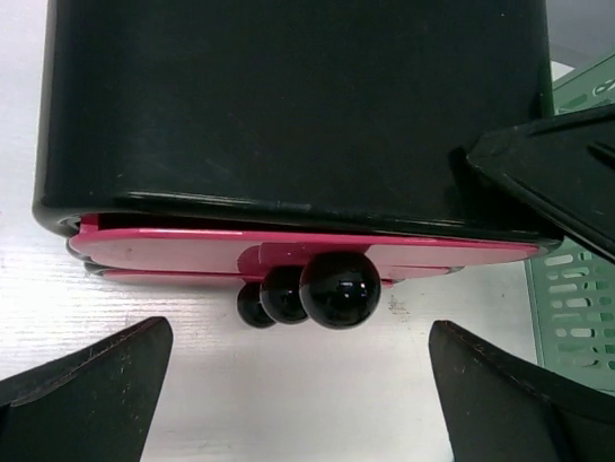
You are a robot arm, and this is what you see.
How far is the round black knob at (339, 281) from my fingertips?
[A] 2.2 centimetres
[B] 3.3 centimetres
A
